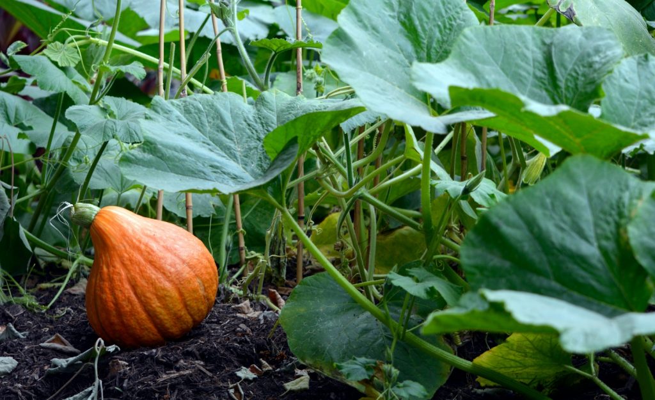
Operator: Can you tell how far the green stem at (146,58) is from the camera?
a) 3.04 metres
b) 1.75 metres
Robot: b) 1.75 metres
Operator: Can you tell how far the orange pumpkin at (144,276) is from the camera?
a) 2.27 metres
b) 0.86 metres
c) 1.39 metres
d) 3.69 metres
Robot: c) 1.39 metres
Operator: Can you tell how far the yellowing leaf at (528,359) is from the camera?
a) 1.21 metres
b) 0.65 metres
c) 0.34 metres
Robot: a) 1.21 metres
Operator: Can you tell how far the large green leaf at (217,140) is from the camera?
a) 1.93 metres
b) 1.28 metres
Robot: b) 1.28 metres
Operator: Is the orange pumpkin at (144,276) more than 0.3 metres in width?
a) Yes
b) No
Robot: b) No
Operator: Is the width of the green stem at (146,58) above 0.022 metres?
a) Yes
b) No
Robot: b) No
